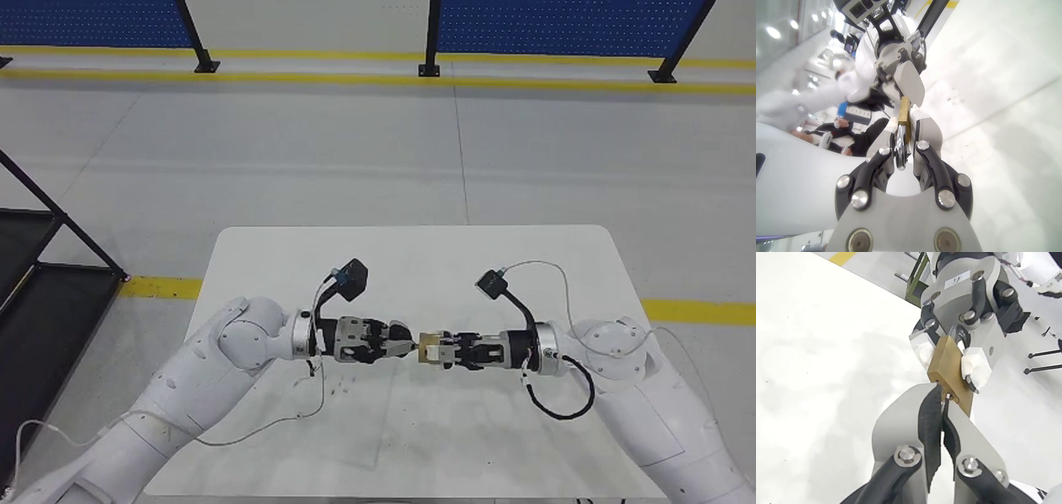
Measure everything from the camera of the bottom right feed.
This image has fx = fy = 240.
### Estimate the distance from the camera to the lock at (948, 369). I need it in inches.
About 5.3 inches

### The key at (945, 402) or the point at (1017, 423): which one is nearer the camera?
The key at (945, 402)

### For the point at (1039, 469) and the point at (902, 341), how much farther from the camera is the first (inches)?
About 33.2 inches

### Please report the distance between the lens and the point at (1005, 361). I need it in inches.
About 84.0 inches

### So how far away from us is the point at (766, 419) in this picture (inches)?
About 11.1 inches

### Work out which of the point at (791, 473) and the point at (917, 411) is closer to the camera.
The point at (917, 411)

